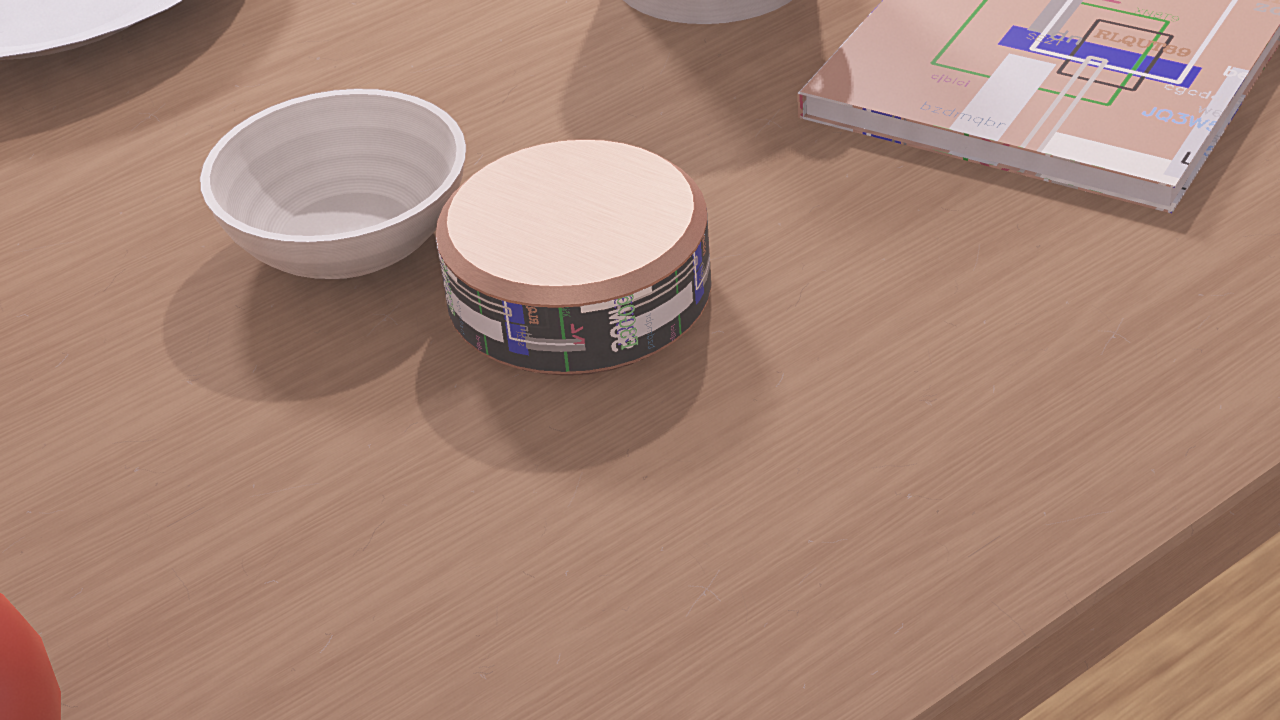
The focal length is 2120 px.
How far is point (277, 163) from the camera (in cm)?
72.3
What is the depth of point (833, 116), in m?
0.746
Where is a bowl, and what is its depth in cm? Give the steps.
Position in the image: (335, 181)
Opposite edges: (201, 184), (459, 184)
Apparent span = 459 − 201 = 258 px
Physical span ≈ 8.5 cm
Distance = focal length × physical span / apparent span = 2120 × 8.5 / 258 = 69.8 cm
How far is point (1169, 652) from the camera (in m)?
1.434
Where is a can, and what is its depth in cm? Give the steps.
Position in the image: (575, 257)
Opposite edges: (441, 266), (709, 249)
Apparent span = √((709 − 441)² + (266 − 249)²) = 269 px
Physical span ≈ 8.2 cm
Distance = focal length × physical span / apparent span = 2120 × 8.2 / 269 = 64.6 cm
